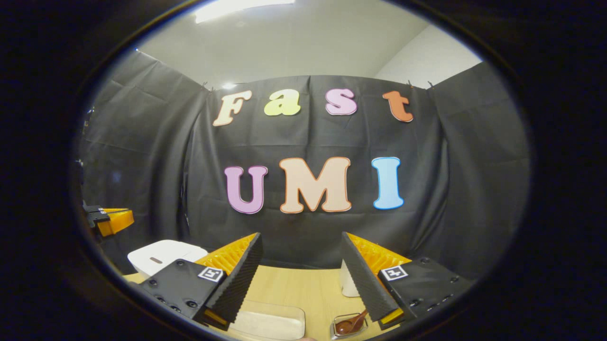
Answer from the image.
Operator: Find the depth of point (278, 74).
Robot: Around 195.0 centimeters
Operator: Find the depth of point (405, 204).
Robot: Around 66.0 centimeters
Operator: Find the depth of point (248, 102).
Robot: Around 85.9 centimeters
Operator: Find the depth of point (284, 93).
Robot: Around 88.4 centimeters
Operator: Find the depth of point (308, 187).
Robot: Around 76.5 centimeters
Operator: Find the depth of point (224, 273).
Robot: Around 6.4 centimeters
